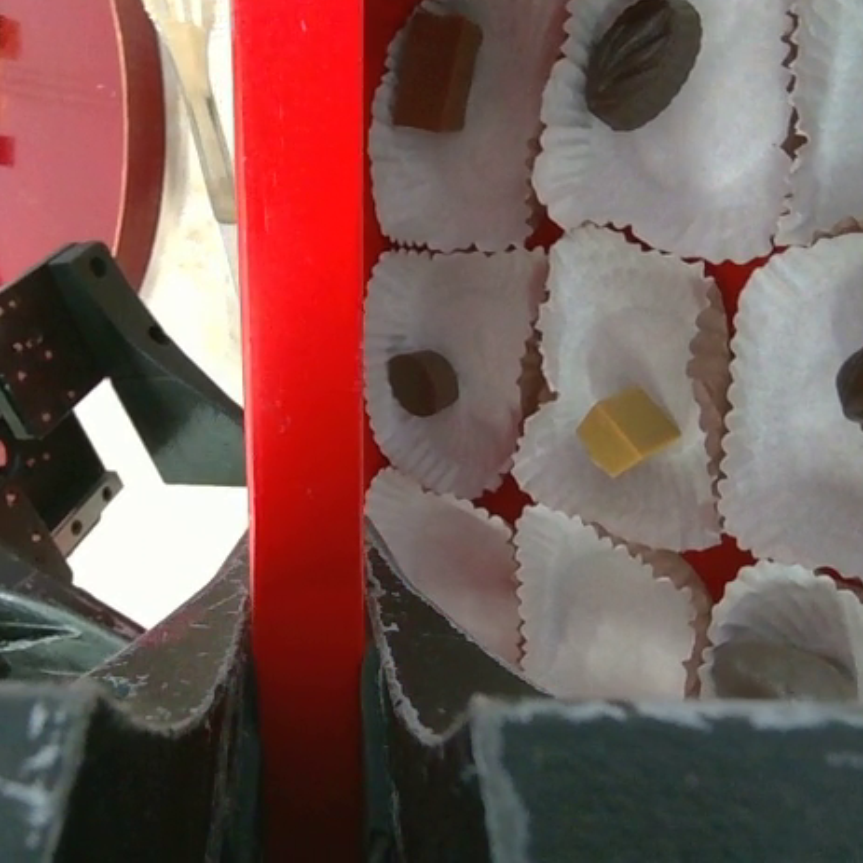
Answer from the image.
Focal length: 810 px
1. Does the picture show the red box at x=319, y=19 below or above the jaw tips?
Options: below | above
above
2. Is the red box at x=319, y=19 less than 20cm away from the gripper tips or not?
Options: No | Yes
Yes
